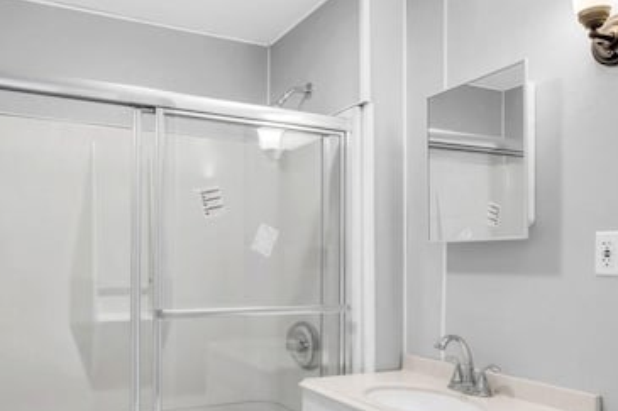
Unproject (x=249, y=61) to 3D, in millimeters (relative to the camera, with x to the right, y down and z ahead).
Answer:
(-335, -778, 2990)

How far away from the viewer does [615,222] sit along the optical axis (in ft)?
4.87

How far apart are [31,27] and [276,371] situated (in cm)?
193

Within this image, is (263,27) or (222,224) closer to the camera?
(222,224)

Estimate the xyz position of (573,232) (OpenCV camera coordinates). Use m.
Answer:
(0.76, 0.09, 1.59)

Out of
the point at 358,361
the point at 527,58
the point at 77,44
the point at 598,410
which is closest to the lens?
the point at 598,410

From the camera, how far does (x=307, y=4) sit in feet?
8.42

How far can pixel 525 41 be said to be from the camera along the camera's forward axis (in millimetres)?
1801

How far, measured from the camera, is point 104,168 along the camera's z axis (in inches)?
75.6

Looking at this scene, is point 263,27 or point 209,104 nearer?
point 209,104

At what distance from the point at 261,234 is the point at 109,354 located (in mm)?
753

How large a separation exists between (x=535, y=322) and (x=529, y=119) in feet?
2.05

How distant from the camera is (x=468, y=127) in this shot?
6.30 feet

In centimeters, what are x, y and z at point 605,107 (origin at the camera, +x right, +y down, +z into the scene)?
(80, -26, 154)

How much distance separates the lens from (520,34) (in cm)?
182

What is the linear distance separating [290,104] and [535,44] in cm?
130

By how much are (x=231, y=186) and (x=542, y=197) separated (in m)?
1.05

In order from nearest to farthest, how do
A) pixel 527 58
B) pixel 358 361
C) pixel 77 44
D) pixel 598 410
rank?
1. pixel 598 410
2. pixel 527 58
3. pixel 358 361
4. pixel 77 44

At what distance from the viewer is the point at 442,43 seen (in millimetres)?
2129

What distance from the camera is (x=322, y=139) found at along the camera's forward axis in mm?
2234

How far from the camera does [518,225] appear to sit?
170 centimetres

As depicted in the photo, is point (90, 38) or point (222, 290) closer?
point (222, 290)

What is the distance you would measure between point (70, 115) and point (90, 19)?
37.7 inches
